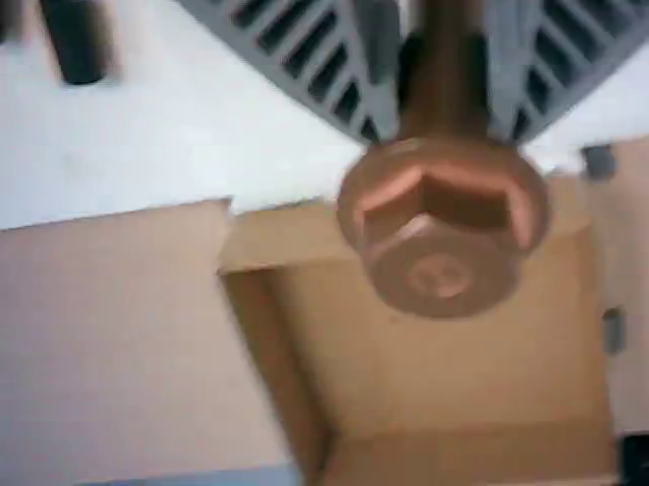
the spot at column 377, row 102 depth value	77 mm
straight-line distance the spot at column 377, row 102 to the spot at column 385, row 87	3 mm
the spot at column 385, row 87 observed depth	76 mm
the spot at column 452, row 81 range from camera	82 mm
